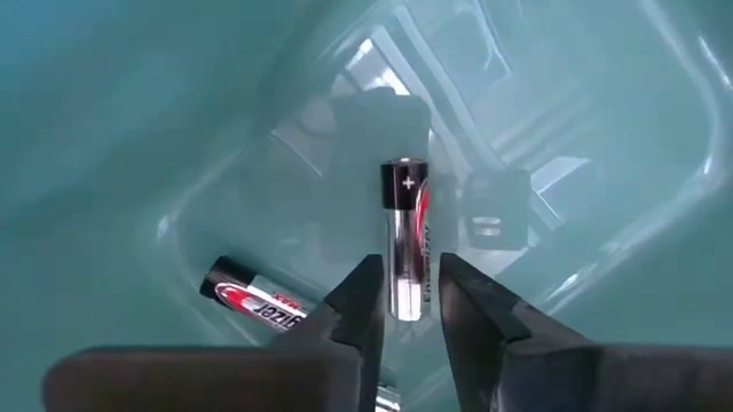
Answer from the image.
the copper-topped black battery at x=406, y=169 lateral offset from jaws ... 0.1 cm to the left
gripper move toward the silvery battery at x=406, y=198 ... 0.1 cm to the left, then 2.2 cm up, then 0.5 cm forward
fingertip plane to the copper-topped black battery at x=406, y=169 ... 0.6 cm
the copper-topped black battery at x=406, y=169 height off gripper centerline, wrist view ... 3.0 cm up
